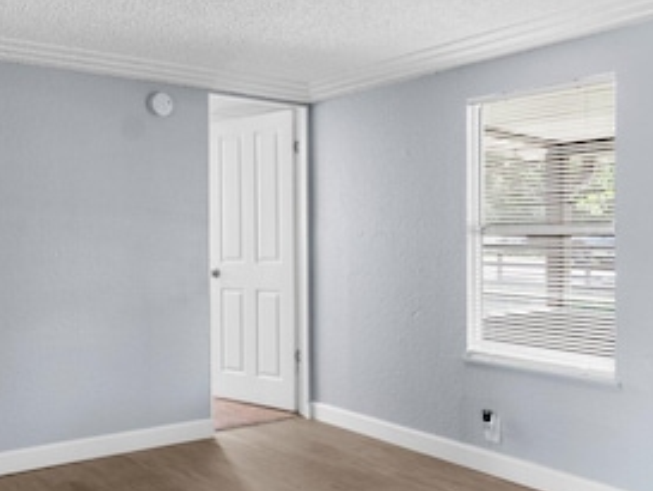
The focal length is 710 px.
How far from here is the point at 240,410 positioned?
5.39m

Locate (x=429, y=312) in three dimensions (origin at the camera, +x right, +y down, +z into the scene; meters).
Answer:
(0.59, 0.41, 4.49)

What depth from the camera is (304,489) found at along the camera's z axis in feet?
12.4

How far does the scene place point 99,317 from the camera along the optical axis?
417 centimetres

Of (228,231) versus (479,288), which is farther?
(228,231)

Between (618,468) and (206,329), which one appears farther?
(206,329)

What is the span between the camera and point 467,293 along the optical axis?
4.29m

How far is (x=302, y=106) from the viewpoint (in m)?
5.26

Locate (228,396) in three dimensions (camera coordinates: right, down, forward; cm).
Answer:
(-84, 125, 577)

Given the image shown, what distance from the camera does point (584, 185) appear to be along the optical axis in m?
3.88

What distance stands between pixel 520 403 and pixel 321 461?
1.17m

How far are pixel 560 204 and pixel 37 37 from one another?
2.92 m

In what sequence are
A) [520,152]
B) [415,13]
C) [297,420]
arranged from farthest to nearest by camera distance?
[297,420], [520,152], [415,13]

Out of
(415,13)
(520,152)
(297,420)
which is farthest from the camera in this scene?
(297,420)

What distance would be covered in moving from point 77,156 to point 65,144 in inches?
4.0

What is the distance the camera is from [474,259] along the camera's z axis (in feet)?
14.2

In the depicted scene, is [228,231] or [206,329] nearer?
[206,329]

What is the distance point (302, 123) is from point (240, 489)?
2.69m

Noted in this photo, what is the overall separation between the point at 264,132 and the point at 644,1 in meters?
2.78

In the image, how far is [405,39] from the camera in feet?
13.0

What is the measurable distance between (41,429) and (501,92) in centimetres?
325

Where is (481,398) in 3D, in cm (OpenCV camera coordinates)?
(85, 87, 422)

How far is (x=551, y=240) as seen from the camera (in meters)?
4.03
